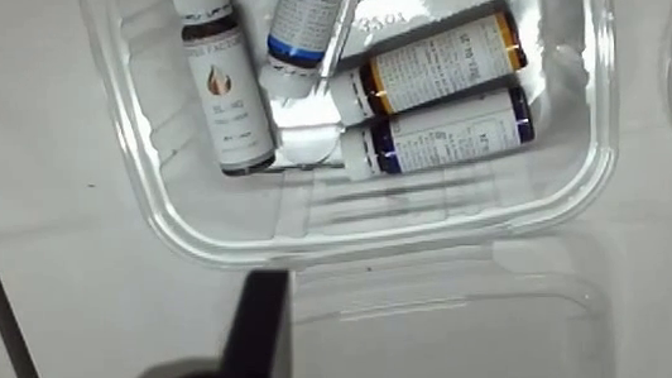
Find the distance between the orange-banded bottle at pixel (442, 62) and the dark-blue-banded bottle at pixel (449, 133). [cm] No need to be exact. Answer in JSON.
Answer:
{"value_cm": 3}
How far apart are the spot at (484, 209) and the flame-logo bottle at pixel (226, 79) in real space, point to point? [cm] No need to be exact. Answer in JSON.
Answer:
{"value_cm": 12}
Camera distance of the orange-banded bottle at pixel (442, 62)? [cm] No need to be exact. Answer in JSON.
Answer:
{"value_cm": 36}
Measure the spot at (667, 14) to the spot at (167, 343), straight line. [cm] No need to be exact. Answer in JSON.
Answer:
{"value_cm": 27}
Say the depth of the spot at (33, 80). [cm] No need to be exact. Answer in JSON.
Answer:
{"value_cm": 40}
Estimate the camera's range to the spot at (484, 209). [cm] No need to be exact. Answer in JSON.
Answer:
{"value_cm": 40}
What's the camera's distance to the spot at (167, 343)? [cm] No need to be exact. Answer in JSON.
Answer:
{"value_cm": 44}
